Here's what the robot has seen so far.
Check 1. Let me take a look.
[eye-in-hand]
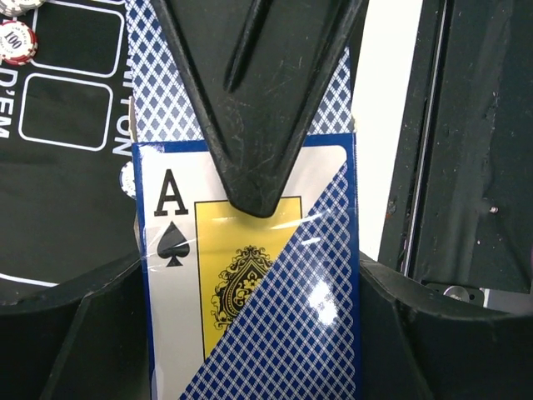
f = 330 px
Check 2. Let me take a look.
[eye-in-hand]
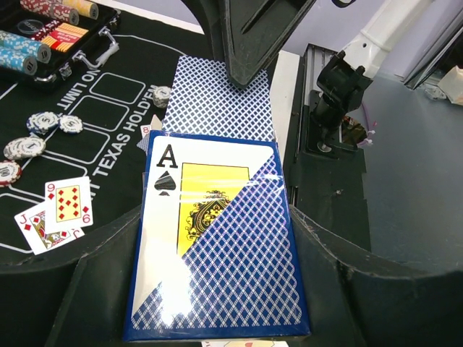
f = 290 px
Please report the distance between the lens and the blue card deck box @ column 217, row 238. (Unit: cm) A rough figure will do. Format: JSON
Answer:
{"value_cm": 10}
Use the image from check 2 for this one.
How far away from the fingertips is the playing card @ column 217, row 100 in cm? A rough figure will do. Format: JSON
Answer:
{"value_cm": 7}
